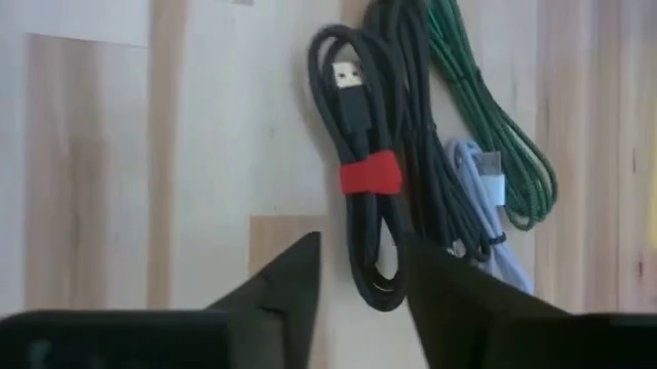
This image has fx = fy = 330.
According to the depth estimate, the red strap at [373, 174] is 15 centimetres from the camera.
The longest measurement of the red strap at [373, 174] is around 3 centimetres.
